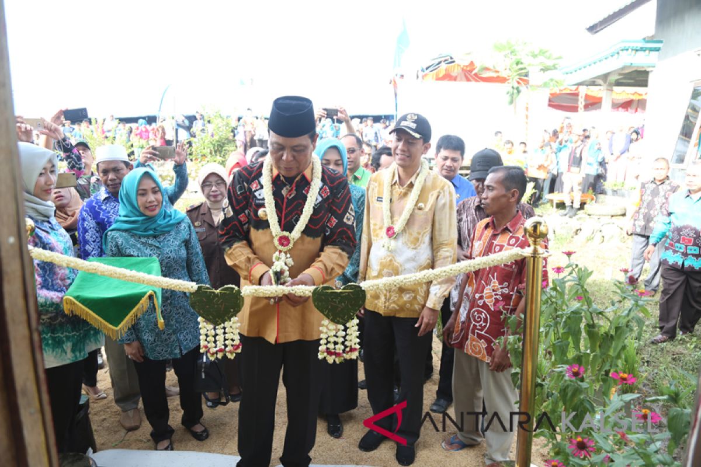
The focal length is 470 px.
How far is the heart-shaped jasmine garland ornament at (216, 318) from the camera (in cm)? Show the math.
Edges: (212, 288), (212, 359)
Actual span ≈ 35.3 cm
Span in the image = 359 - 288 = 71 px
Depth = focal length × actual span / span in the image = 470 × 35.3 / 71 = 233.7 cm
